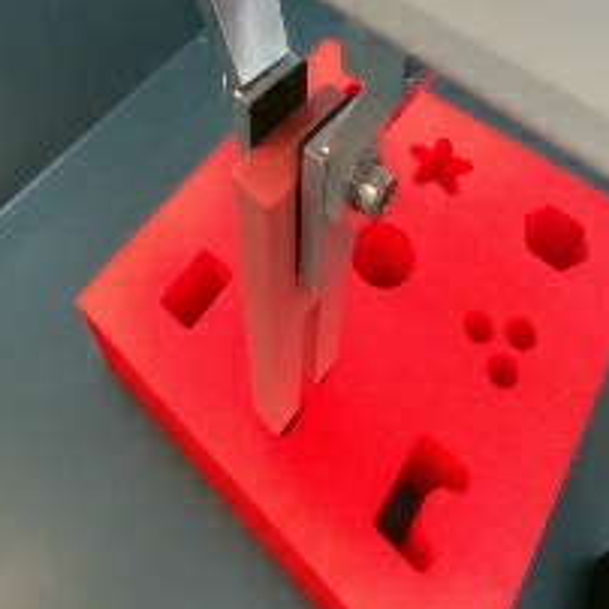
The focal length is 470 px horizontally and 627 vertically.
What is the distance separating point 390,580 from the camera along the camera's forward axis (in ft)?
0.614

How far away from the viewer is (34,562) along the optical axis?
0.760 ft

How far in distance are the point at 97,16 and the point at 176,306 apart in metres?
0.222

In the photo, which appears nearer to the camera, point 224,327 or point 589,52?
point 589,52

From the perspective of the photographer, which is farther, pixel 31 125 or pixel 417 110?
pixel 31 125

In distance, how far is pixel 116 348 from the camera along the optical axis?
23.5cm

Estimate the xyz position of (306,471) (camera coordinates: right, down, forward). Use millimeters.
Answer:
(1, 56, 206)

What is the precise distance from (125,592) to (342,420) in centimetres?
12.9

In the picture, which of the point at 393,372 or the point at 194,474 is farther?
the point at 194,474

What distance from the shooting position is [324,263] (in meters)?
0.145

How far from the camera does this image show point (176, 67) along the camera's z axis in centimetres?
42.1

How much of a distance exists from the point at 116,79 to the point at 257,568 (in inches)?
12.52

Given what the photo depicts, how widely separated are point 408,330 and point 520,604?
4.47 inches

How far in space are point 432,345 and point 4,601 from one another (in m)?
0.237

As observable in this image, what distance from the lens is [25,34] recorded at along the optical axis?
0.329 meters

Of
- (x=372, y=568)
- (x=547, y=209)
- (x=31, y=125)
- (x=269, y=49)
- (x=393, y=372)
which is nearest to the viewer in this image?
(x=269, y=49)

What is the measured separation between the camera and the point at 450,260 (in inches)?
10.24

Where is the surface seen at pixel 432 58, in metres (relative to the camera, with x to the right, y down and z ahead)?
(0.020, -0.029, 0.077)

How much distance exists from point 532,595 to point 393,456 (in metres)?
0.094

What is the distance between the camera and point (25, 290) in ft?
1.018

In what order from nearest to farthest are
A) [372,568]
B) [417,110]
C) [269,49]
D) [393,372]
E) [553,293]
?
[269,49] → [372,568] → [393,372] → [553,293] → [417,110]

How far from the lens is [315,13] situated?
458 millimetres

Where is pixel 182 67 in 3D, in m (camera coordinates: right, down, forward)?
(-0.110, -0.159, 0.421)
